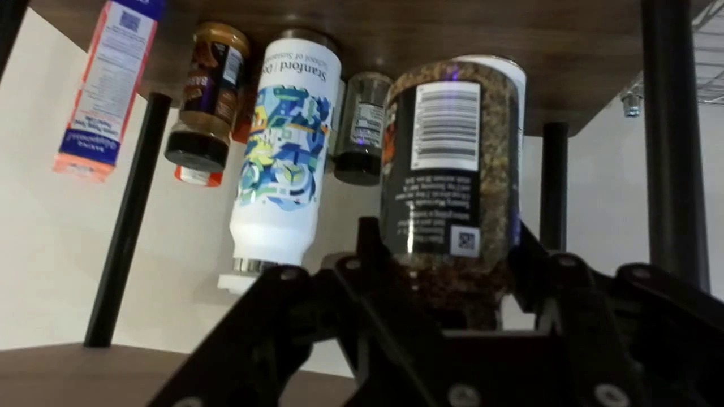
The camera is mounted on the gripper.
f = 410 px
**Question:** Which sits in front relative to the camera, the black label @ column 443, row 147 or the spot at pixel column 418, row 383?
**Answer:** The spot at pixel column 418, row 383.

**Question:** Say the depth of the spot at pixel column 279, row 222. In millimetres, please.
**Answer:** Roughly 349 mm from the viewpoint.

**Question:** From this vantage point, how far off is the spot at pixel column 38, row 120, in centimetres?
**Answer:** Roughly 72.0 cm.

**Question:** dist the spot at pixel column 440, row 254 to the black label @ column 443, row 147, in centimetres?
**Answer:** Close to 3.6 cm.

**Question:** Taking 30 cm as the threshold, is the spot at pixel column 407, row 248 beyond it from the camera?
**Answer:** No.

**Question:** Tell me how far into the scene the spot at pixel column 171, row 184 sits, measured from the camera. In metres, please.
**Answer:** Depth: 0.689 m.

